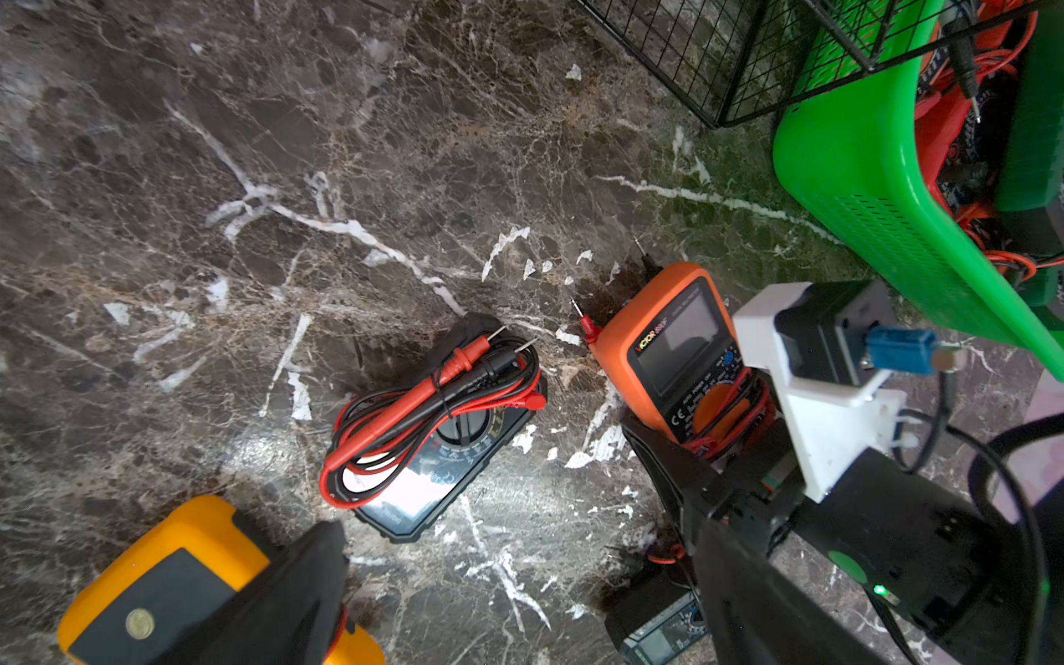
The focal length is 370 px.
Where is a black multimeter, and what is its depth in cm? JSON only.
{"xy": [430, 425], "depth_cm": 17.8}
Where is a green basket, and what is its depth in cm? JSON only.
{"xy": [863, 189], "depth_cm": 22.8}
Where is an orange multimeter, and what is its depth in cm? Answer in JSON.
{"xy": [674, 356], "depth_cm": 22.3}
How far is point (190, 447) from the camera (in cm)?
18.7
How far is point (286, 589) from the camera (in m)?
0.071
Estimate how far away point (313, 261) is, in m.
0.193
